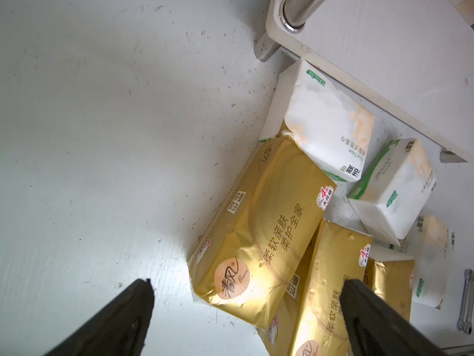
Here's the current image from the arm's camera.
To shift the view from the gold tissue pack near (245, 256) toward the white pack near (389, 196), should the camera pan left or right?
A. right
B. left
A.

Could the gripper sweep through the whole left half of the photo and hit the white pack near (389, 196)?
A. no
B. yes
A.

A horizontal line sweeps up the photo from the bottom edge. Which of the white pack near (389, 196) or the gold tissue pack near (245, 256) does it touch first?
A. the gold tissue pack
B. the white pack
A.

